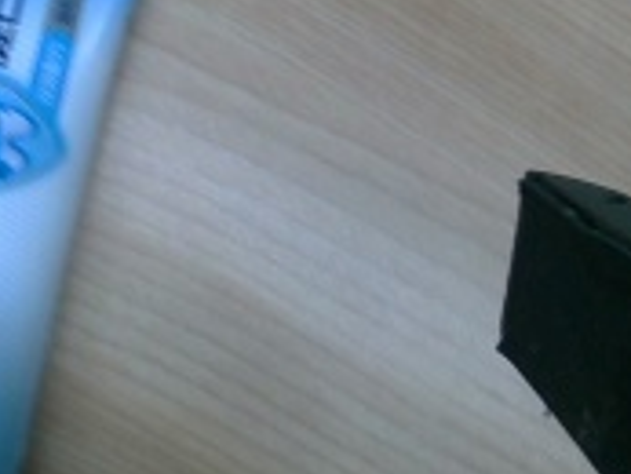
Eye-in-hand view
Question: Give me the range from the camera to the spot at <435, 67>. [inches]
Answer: About 7.8 inches.

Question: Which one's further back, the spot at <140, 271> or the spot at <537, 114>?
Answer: The spot at <537, 114>.

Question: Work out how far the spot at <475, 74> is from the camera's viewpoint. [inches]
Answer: About 7.9 inches.

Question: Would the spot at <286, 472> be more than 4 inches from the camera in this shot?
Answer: Yes.

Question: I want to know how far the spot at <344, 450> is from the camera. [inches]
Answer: About 7.2 inches.

